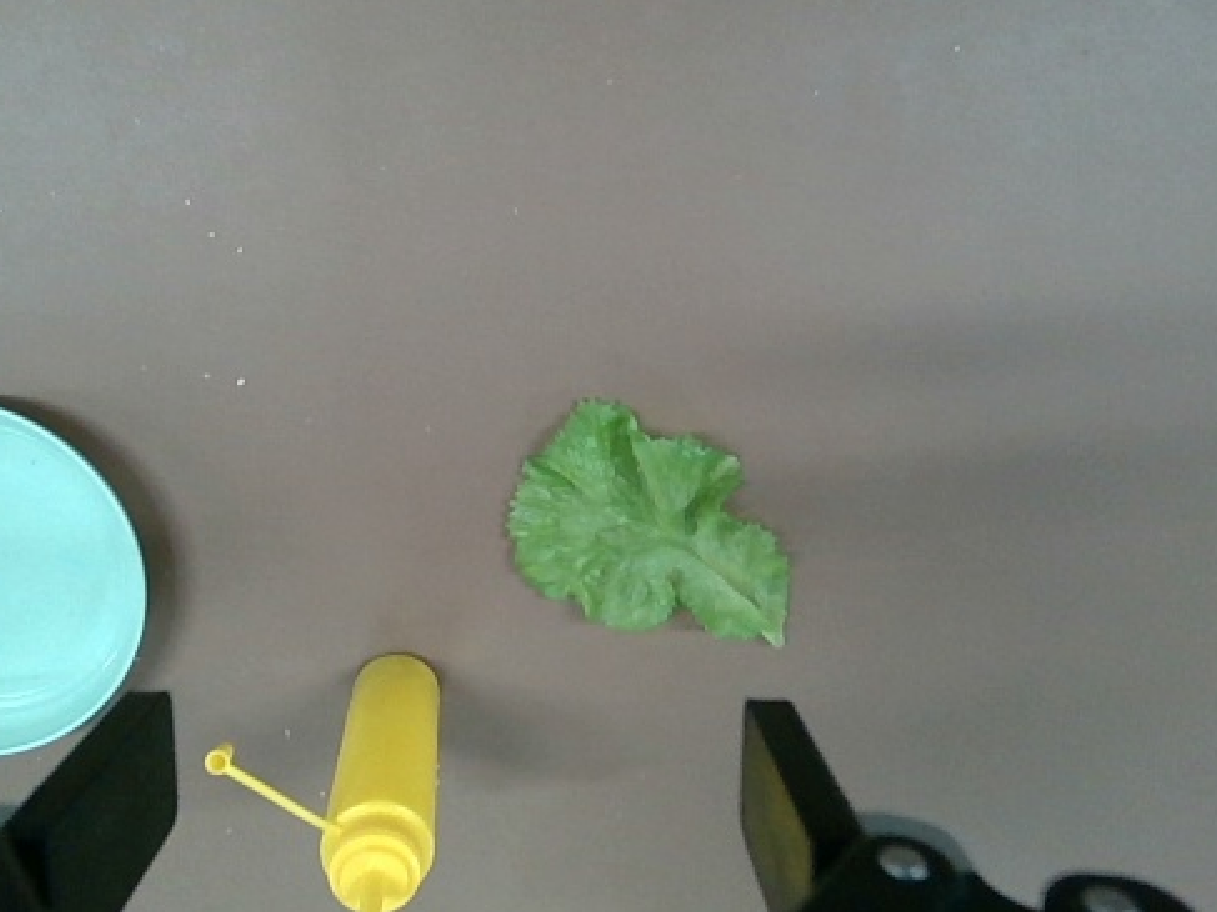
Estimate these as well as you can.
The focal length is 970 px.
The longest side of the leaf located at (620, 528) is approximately 16 centimetres.
